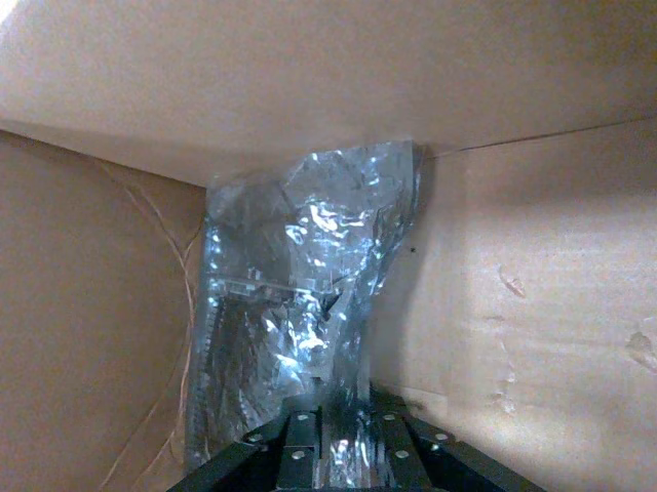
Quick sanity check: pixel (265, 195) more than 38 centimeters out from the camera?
no
